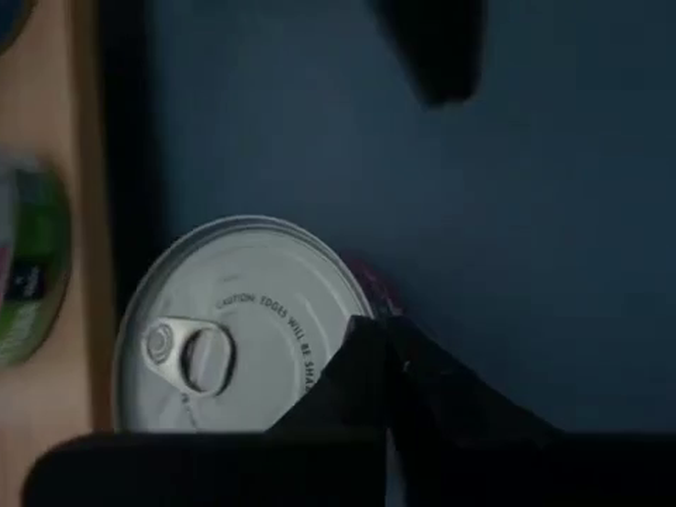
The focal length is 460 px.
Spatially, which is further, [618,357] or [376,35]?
[376,35]

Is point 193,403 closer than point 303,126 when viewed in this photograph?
Yes

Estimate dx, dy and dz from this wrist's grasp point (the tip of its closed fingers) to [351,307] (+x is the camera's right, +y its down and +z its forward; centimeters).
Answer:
(-1.1, -0.7, 0.2)

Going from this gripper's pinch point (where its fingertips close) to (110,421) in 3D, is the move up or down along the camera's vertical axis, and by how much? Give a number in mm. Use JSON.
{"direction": "down", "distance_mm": 34}

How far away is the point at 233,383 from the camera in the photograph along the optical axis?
0.397 feet

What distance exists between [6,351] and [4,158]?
0.064 meters

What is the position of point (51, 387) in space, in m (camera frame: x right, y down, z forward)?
(-0.098, 0.046, 0.158)

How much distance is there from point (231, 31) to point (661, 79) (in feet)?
0.519

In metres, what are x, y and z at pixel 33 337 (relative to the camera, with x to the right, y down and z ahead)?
(-0.105, 0.029, 0.159)

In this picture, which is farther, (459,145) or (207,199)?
(207,199)

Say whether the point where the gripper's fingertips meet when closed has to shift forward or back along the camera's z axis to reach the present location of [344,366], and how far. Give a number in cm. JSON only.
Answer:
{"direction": "back", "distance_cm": 3.3}

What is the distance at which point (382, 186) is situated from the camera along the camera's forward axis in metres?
0.144

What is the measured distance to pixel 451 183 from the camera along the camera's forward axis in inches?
5.18

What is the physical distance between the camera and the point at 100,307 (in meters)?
0.157

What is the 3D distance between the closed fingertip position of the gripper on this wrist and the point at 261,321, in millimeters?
36

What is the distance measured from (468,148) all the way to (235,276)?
0.075 m

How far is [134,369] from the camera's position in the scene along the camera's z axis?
0.455 feet

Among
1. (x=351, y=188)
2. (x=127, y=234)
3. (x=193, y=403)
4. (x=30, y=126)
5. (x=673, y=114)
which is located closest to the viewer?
(x=673, y=114)

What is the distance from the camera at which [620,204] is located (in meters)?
0.107

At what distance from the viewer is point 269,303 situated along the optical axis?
121 millimetres

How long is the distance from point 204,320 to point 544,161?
0.332 ft

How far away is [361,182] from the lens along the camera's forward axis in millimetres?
149

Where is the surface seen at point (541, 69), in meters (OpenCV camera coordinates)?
(0.055, -0.049, 0.120)

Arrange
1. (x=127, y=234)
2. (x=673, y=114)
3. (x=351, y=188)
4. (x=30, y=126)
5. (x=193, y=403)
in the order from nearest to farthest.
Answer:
(x=673, y=114) < (x=193, y=403) < (x=351, y=188) < (x=30, y=126) < (x=127, y=234)

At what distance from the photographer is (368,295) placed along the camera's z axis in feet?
0.367

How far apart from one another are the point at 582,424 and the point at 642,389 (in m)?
0.016

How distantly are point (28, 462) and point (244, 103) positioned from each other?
15.2cm
